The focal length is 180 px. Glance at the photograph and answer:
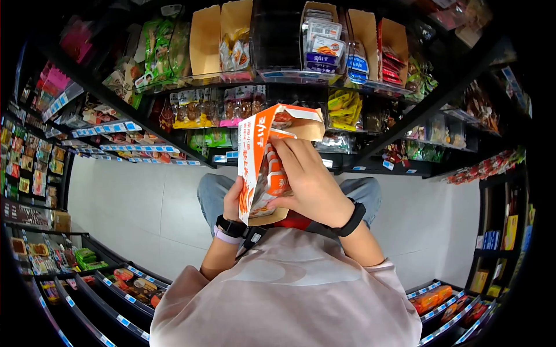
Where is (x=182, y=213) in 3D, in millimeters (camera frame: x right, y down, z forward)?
(-716, 417, 1314)

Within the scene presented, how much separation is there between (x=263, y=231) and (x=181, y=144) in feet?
1.923

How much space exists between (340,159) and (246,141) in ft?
2.662

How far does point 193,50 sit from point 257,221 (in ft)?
1.440

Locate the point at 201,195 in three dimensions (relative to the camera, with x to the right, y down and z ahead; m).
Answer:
(-0.241, 0.112, 0.598)

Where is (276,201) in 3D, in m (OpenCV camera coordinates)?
(0.013, 0.058, 0.271)

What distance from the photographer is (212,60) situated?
449 mm

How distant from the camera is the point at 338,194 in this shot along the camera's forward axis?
0.233 metres

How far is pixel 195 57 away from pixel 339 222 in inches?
19.21

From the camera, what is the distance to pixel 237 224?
34.2 cm

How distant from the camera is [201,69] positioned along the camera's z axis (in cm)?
41.7

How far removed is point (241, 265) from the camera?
23.8 cm

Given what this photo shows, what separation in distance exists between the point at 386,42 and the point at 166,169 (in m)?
1.369

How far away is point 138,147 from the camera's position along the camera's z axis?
748 millimetres

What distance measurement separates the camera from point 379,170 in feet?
3.130

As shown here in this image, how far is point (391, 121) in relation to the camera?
1.887 feet

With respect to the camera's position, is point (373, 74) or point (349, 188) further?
point (349, 188)

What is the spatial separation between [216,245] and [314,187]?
0.246m

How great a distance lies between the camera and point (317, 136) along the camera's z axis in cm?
26.5
